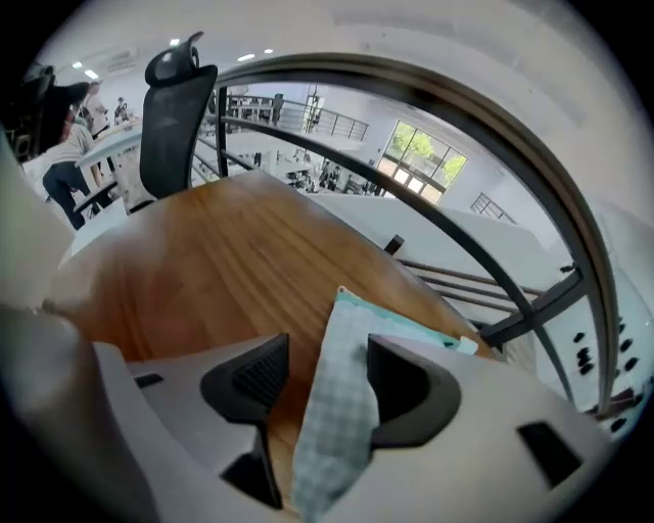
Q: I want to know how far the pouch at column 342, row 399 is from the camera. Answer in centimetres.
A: approximately 9.7 cm
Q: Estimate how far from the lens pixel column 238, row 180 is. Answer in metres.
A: approximately 0.266 m
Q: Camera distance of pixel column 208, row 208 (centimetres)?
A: approximately 19.6 cm
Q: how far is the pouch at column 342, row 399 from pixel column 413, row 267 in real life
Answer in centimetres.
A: approximately 209.8 cm
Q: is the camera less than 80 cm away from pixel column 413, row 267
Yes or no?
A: no
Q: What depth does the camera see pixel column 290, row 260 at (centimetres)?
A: approximately 17.6 cm
